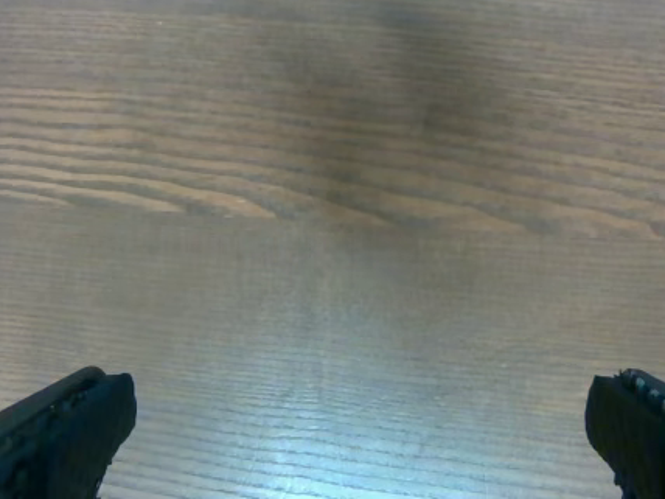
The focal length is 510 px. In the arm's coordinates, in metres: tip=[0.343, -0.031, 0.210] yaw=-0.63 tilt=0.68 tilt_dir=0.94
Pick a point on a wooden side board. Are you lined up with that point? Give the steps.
Wooden side board: at (365, 361)
Where the gripper would land if it went straight down: (360, 356)
Offset right in the image ≈ 0.002 m
Offset up in the image ≈ -0.003 m
Image right, in the arm's axes = (cos(yaw), sin(yaw)) = (cos(-0.63), sin(-0.63)) = (0.808, -0.589)
Image up, in the arm's axes = (-sin(yaw), cos(yaw)) = (0.589, 0.808)
Move = offset right * image right + offset up * image up = 0.002 * (0.808, -0.589) + (-0.003) * (0.589, 0.808) = (0.000, -0.004) m
Target = tip + move = (0.343, -0.031) + (0.000, -0.004) = (0.343, -0.035) m
Length of the move = sqrt(0.000^2 + (-0.004)^2) = 0.004 m
Lined up (within 0.02 m)? 0.004 < 0.02, so yes
